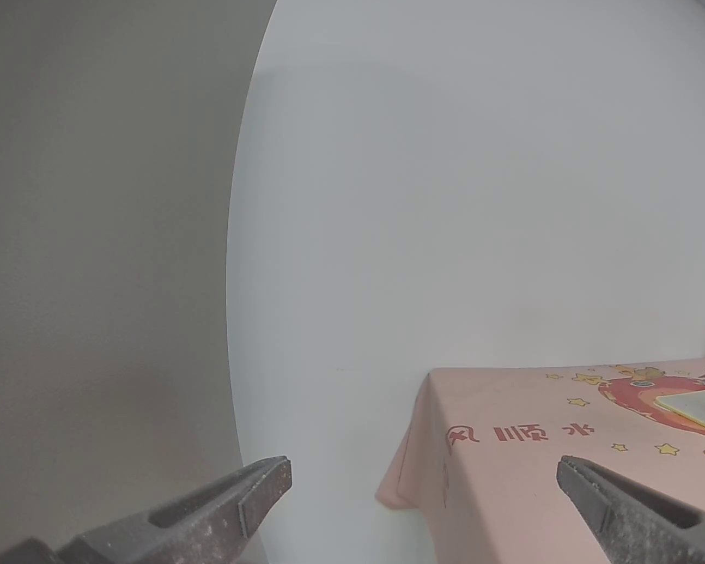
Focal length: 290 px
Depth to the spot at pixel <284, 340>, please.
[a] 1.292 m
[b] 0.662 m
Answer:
[b]
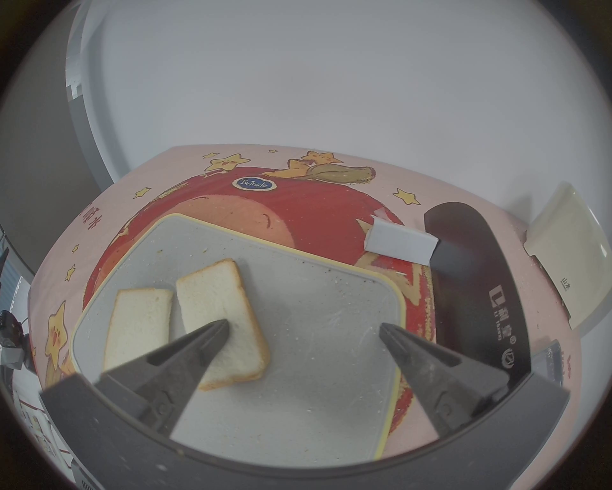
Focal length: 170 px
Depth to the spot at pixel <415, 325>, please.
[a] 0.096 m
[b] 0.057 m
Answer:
[a]
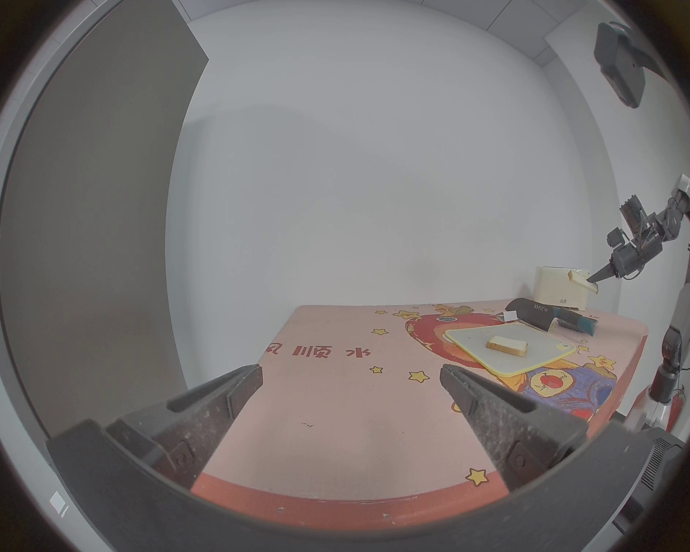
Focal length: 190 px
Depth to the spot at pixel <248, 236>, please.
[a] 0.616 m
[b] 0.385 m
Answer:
[a]
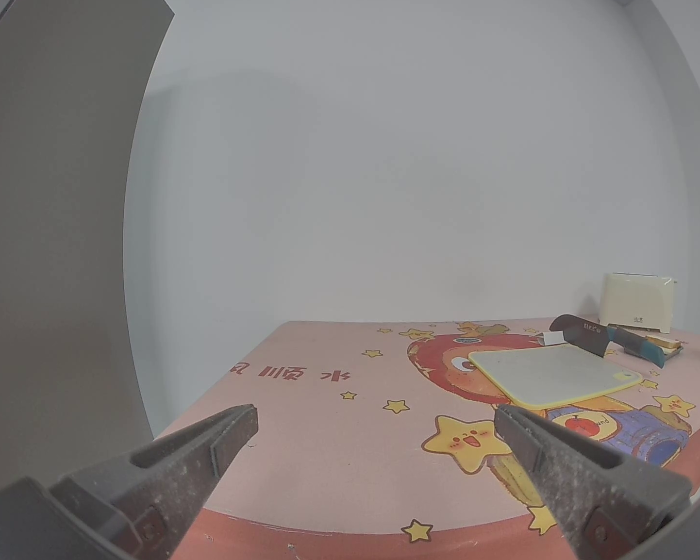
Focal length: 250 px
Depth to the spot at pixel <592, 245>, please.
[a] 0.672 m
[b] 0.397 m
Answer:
[a]
